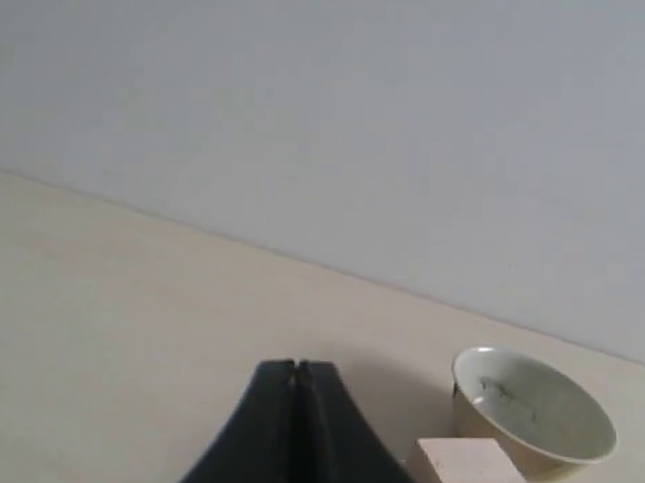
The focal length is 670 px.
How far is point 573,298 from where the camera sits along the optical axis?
2.382 ft

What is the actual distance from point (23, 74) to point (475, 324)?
517 mm

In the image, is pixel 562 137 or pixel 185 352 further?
pixel 562 137

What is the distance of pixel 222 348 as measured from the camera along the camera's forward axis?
0.54 meters

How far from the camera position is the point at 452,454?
0.42 m

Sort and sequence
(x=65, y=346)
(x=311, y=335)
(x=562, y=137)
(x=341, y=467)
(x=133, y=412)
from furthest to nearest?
(x=562, y=137)
(x=311, y=335)
(x=65, y=346)
(x=133, y=412)
(x=341, y=467)

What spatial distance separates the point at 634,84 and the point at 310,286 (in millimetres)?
350

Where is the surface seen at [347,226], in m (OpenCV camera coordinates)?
(0.026, -0.016, 0.700)

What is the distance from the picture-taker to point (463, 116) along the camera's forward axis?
0.64 m

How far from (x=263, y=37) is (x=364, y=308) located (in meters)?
0.28

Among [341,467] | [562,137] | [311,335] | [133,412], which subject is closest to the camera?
[341,467]

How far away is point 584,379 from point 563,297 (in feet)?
0.29

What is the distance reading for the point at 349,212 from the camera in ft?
2.27

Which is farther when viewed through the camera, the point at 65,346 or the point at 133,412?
the point at 65,346

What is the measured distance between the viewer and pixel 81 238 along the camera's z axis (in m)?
0.62

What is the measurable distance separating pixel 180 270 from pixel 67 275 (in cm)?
10.3

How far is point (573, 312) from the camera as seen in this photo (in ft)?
2.41

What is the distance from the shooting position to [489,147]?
65.5 centimetres

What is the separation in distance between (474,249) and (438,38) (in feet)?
0.72

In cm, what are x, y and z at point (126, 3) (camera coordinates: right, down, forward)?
(-17.7, -21.6, 60.4)

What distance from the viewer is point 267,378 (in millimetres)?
107

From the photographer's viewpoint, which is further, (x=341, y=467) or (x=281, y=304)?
(x=281, y=304)

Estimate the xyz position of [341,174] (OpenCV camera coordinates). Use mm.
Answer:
(19, -67, 674)
